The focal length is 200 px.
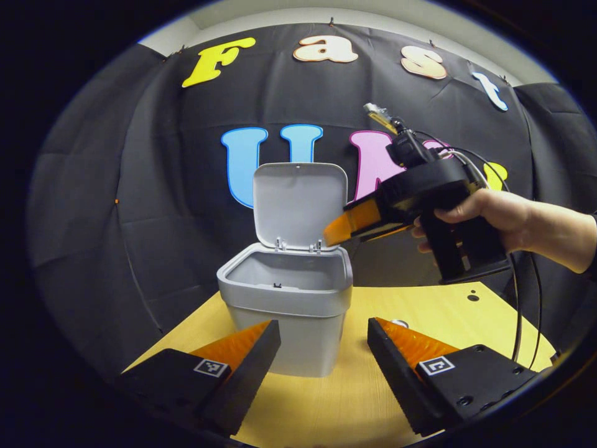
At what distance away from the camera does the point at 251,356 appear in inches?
3.41

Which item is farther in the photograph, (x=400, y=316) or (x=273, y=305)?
(x=400, y=316)

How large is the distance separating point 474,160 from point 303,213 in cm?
65.6

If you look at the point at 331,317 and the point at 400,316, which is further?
the point at 400,316

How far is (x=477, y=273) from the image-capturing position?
118 millimetres

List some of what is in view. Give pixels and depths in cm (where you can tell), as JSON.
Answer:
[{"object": "cable", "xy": [516, 311]}, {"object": "grey bin", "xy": [289, 302], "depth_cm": 23.1}, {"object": "wooden table", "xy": [354, 392]}]

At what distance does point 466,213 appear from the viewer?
12.9 cm

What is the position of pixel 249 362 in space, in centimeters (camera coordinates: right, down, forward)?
(-3.0, 8.3, 8.0)

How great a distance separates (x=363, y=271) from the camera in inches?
27.86

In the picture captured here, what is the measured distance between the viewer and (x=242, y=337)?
11.0cm

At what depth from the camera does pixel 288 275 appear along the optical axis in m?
0.45

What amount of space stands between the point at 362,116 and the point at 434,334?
2.600 ft

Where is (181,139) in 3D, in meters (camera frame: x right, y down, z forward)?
(-0.449, -0.355, 0.588)

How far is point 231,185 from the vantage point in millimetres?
631

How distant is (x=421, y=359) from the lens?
64mm

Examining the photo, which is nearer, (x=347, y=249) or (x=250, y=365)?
(x=250, y=365)

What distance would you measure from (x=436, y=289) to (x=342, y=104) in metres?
0.88

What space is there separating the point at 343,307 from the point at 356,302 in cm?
45.8
